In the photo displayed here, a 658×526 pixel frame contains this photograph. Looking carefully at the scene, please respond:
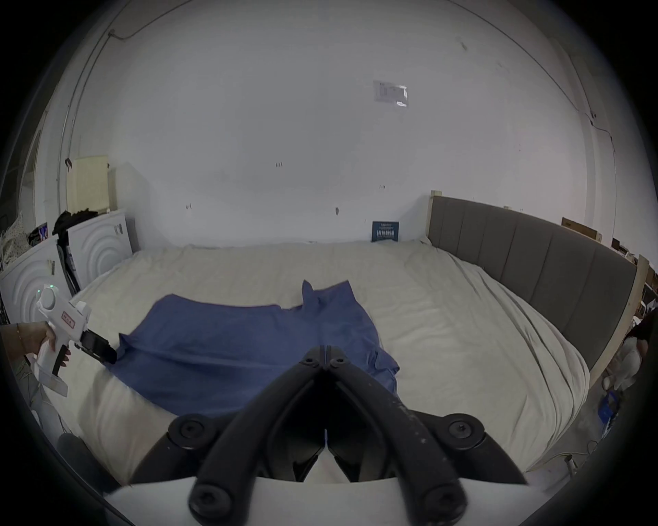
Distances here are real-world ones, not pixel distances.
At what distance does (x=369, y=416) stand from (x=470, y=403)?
359 mm

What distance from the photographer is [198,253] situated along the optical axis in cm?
90.4

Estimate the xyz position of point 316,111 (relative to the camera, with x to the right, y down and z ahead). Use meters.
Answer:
(-0.072, -0.875, 0.899)

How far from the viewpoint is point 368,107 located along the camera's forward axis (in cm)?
90.1

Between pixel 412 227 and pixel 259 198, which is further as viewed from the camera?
pixel 412 227

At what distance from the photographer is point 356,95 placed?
2.846ft

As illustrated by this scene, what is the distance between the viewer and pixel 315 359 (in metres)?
0.09

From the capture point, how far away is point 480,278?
58.2 centimetres

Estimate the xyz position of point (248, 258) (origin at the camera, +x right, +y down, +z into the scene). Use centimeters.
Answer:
(-37.4, -2.4, 85.3)

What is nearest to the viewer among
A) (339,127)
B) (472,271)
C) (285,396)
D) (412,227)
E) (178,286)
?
(285,396)

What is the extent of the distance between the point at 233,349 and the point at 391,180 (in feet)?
3.79

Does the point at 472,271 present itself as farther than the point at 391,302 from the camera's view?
Yes

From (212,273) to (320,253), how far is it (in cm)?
49.6

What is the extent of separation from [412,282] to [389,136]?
0.90 metres

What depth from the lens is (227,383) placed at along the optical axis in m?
0.28

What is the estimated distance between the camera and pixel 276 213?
3.631 feet

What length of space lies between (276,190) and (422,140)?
96.3 cm

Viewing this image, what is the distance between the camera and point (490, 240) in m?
0.59

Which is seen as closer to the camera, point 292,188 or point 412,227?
point 292,188

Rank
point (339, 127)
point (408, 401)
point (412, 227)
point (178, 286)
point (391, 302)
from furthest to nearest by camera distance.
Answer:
1. point (412, 227)
2. point (339, 127)
3. point (178, 286)
4. point (391, 302)
5. point (408, 401)

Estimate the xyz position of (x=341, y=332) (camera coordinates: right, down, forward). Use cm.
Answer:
(2.7, 15.1, 41.2)

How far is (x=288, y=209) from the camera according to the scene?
1.10 meters

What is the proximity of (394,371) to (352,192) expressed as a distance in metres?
0.99
